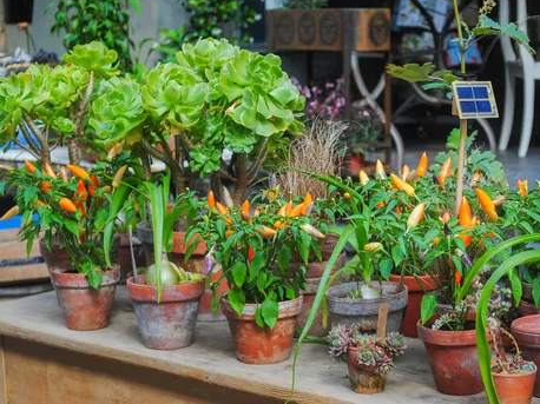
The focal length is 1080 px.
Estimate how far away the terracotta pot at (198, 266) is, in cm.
305.7
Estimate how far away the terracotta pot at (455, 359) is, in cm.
241.4
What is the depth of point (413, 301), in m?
2.879
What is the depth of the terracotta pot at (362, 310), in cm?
265.4
